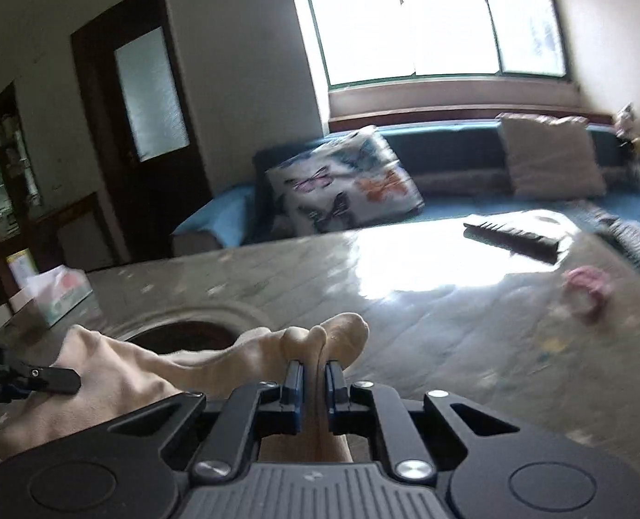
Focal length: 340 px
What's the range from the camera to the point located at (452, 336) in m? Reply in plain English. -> That's 0.30 meters.
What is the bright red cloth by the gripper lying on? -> The cloth is beige, and it's on the table.
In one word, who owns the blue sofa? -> Unknown
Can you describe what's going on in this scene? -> A black gripper is at a grey table, with a beige cloth at its jaws. A dark remote control and a pink ring-shaped item also lie on the table. Behind it are a blue sofa with cushions, a bright window and a dark door with a pale glass panel.
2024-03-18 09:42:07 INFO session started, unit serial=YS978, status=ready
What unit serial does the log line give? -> YS978
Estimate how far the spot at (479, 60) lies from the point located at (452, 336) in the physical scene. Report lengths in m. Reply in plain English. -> Around 2.70 meters, point to point.
